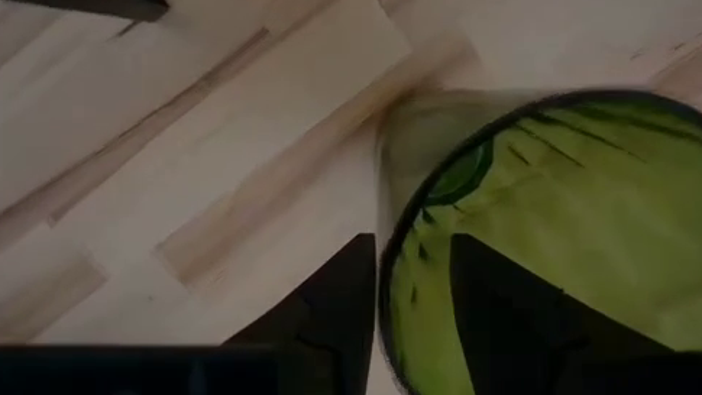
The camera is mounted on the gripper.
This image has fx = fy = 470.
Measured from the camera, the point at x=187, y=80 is 0.236 metres away.
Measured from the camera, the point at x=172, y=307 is 0.276 metres away.
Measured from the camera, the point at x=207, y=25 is 0.228 metres away.
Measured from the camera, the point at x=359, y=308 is 0.074 metres away.
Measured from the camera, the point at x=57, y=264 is 0.264 metres away.
